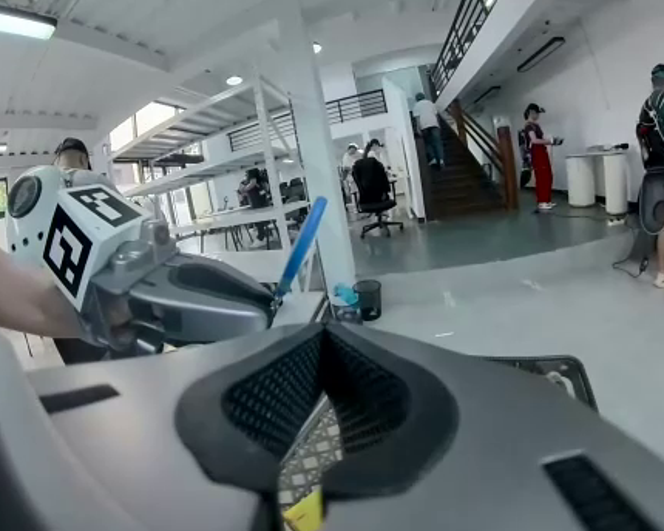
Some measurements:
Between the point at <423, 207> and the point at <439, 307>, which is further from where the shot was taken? point at <423, 207>
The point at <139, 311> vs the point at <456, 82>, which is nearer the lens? point at <139, 311>
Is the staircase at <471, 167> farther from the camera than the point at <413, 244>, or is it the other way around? staircase at <471, 167>
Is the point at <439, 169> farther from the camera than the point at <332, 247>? yes
